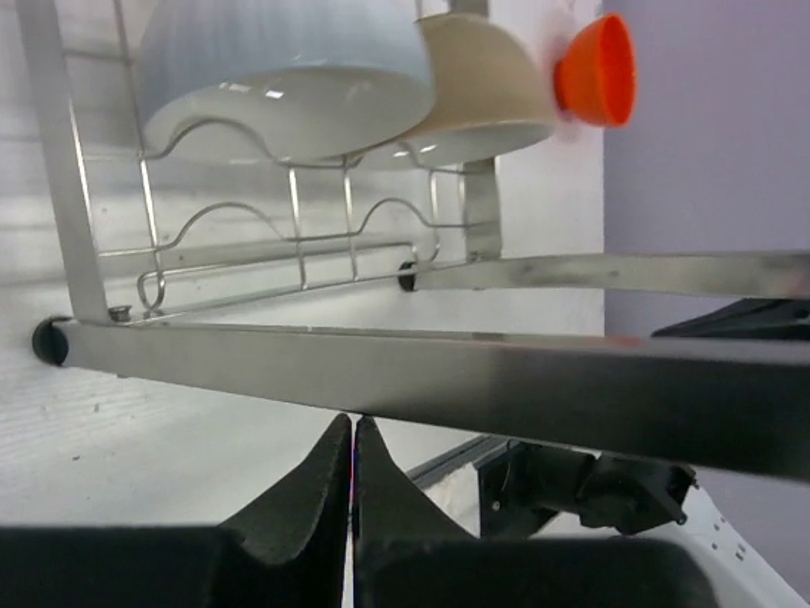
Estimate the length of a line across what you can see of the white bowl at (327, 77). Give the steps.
Physical size ≈ 10.8 cm
Edges: (138, 80), (432, 80)
Apparent size = 432 − 138 = 294 px
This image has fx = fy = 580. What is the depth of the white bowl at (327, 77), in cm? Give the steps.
Depth = focal length × physical size / apparent size = 580 × 10.8 / 294 = 21.3 cm
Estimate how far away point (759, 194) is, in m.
0.679
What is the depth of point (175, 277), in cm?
30.4
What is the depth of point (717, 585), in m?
0.489
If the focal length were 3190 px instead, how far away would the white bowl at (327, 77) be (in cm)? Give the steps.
Depth = focal length × physical size / apparent size = 3190 × 10.8 / 294 = 117.2 cm
